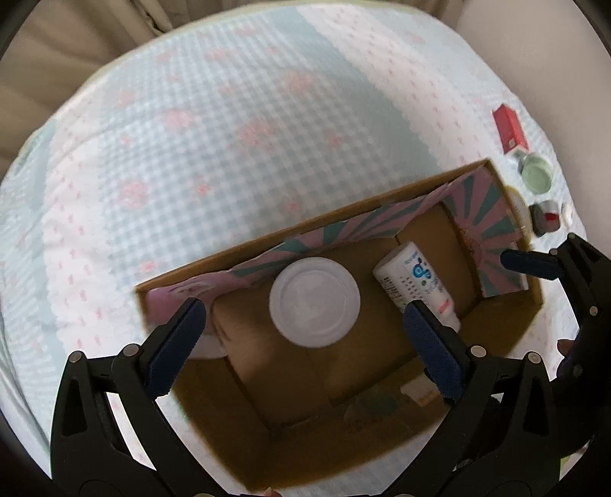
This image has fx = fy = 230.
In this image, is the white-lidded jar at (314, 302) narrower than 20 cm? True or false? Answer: True
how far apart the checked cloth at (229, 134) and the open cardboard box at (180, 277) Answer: About 17.2 cm
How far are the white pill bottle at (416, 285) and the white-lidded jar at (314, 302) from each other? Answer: About 8.6 cm
